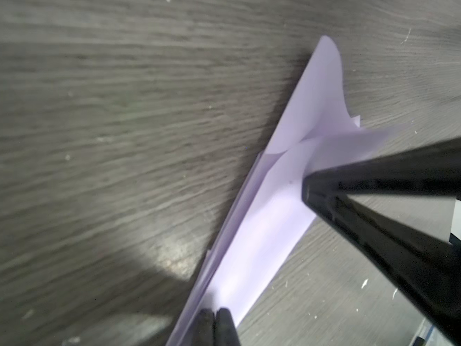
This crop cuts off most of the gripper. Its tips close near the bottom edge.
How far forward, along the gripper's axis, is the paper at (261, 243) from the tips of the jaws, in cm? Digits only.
2.5
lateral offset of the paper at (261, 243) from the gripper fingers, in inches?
right: 0.9
